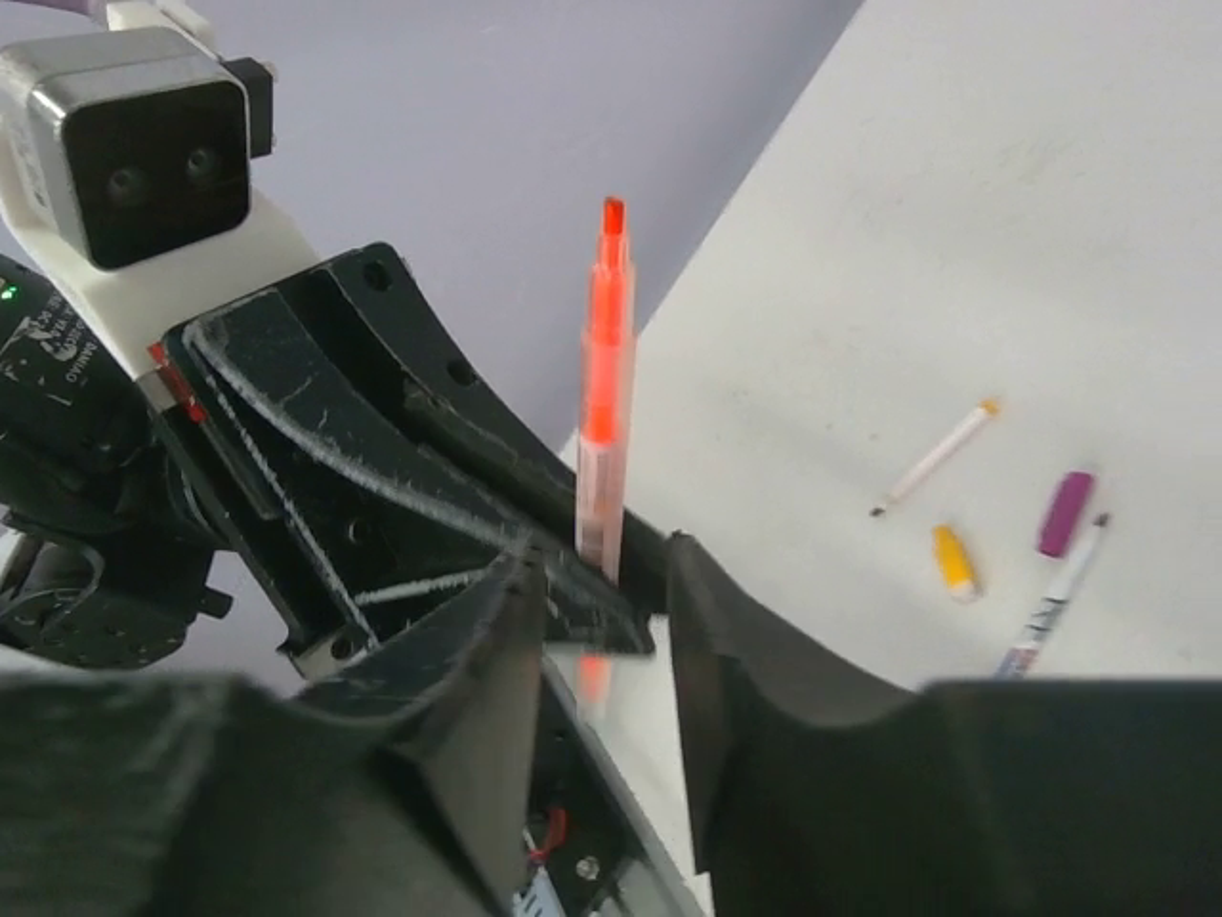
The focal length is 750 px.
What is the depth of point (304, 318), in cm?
18.5
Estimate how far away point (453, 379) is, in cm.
19.3
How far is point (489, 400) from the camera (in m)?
0.188
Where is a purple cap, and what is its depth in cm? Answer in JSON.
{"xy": [1064, 511], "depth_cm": 34.5}
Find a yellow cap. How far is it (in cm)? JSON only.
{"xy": [953, 560], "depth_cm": 37.3}
